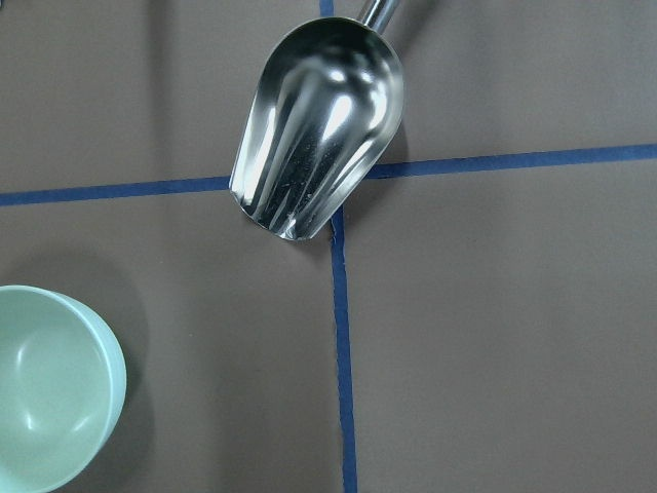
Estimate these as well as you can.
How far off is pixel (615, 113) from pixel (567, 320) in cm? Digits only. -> 14.5
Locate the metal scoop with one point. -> (317, 123)
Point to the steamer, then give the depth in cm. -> Not in this picture
